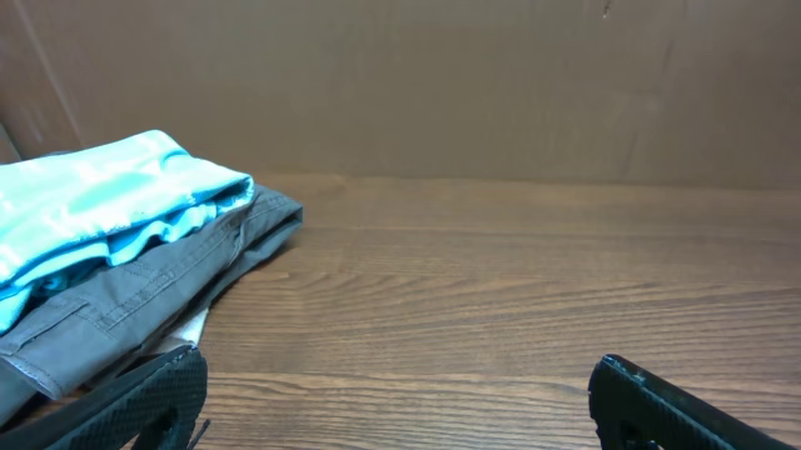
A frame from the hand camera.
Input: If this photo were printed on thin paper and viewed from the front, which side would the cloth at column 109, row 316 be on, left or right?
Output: Left
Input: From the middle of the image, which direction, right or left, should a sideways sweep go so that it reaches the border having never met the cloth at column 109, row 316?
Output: Right
